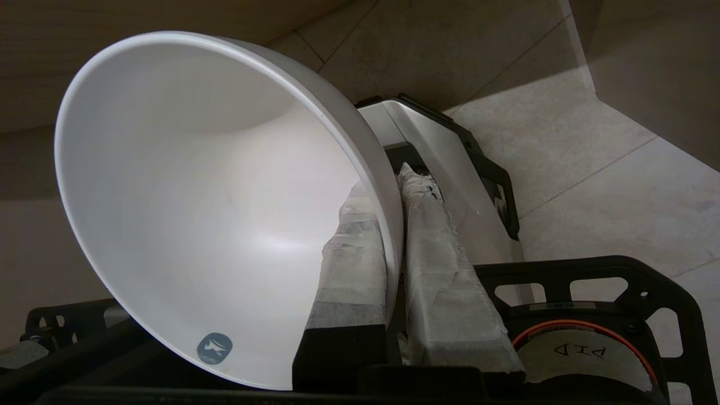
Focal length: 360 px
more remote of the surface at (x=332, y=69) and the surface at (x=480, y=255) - the surface at (x=332, y=69)
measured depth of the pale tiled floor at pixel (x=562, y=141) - 34.0 inches
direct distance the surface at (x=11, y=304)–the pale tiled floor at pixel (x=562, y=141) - 55.4 inches
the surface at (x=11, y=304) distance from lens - 34.9 inches
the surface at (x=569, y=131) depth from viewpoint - 33.5 inches
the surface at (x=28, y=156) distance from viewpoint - 36.7 inches
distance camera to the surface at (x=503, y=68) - 33.2 inches
